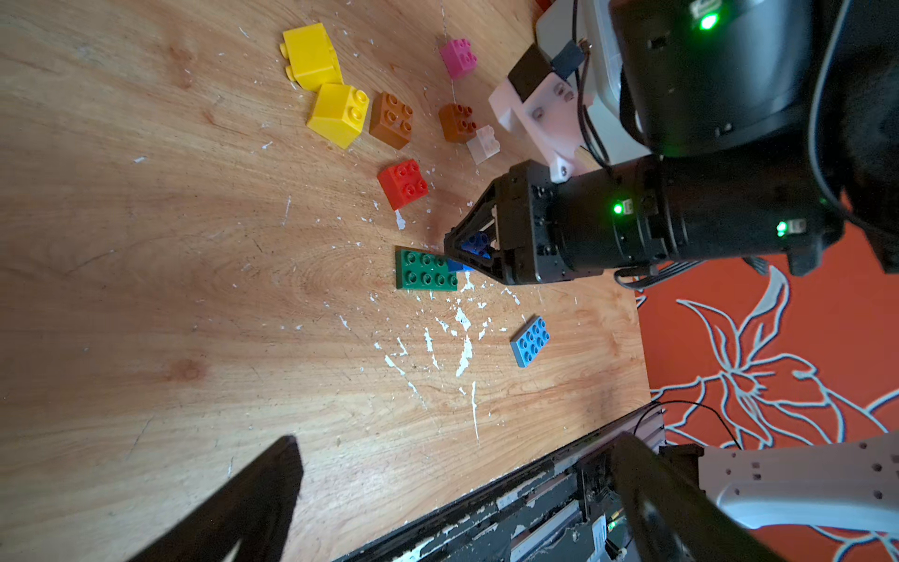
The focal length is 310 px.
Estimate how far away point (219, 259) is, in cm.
18.7
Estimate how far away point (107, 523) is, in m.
0.14
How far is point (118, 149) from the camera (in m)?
0.16
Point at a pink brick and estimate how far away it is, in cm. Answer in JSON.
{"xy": [460, 61], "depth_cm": 35.8}
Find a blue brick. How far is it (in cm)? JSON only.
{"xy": [532, 338], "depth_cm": 37.5}
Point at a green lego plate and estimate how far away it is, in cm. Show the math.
Pixel: (423, 274)
Edge pixels: (425, 289), (427, 253)
Apparent size = sqrt((427 - 425)^2 + (289 - 253)^2) = 36 px
Actual size ≈ 3.1 cm
Distance from the camera = focal length * actual size / apparent size = 310 * 3.1 / 36 = 26.7 cm
